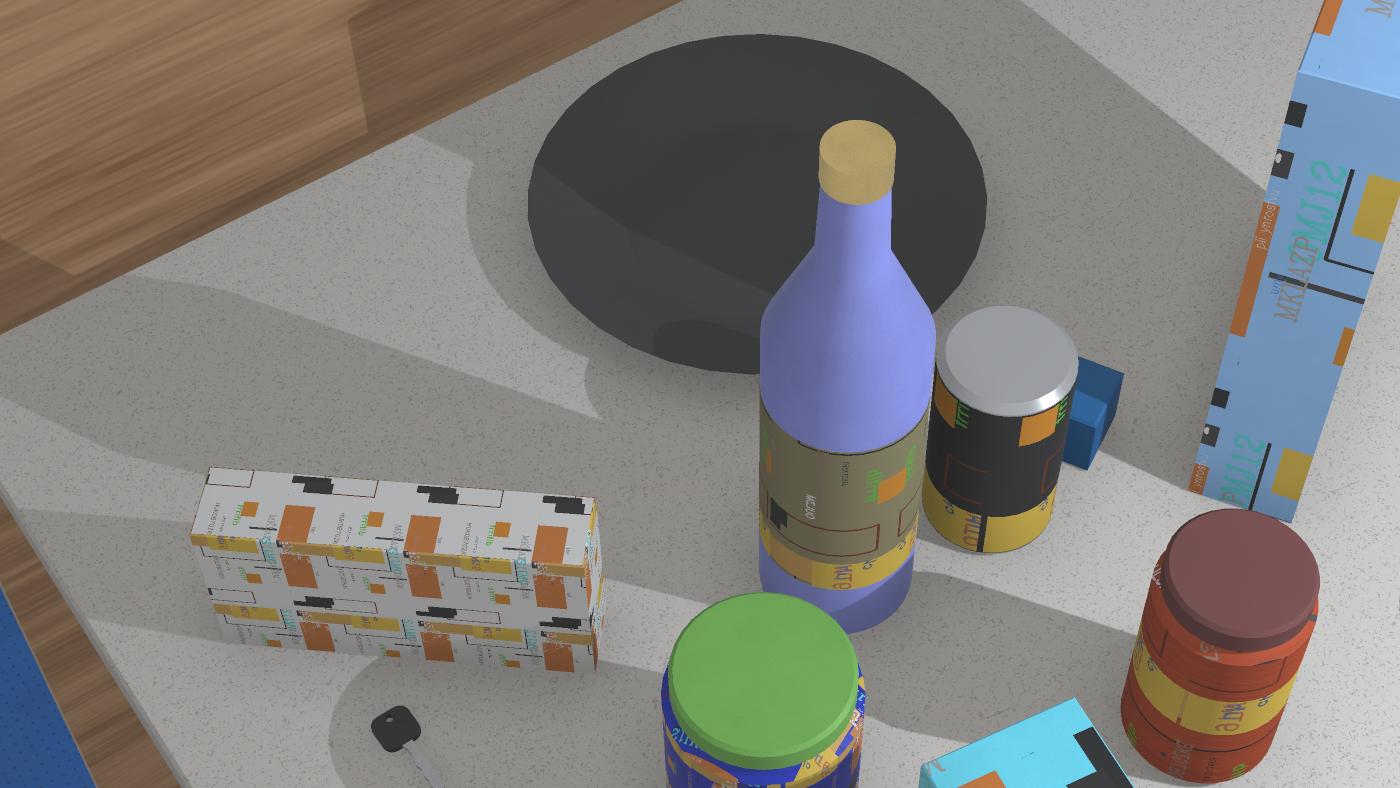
Seen from the camera, the jar at (763, 698) lies at a depth of 980 millimeters.
Comparing the spot at pixel (670, 629) and the plate at (733, 189), the smaller distance from the camera belongs to the spot at pixel (670, 629).
From where the picture was taken, the spot at pixel (961, 177) is about 1270 millimeters away.
The key at (404, 738) sits 1080 millimeters from the camera.
The distance between the camera and the can at (997, 427) comes out to 1055 millimeters.
The direct distance between the spot at pixel (961, 177) and the jar at (763, 698) works out to 401 millimeters.
From where the picture was taken, the spot at pixel (1202, 564) is about 980 millimeters away.
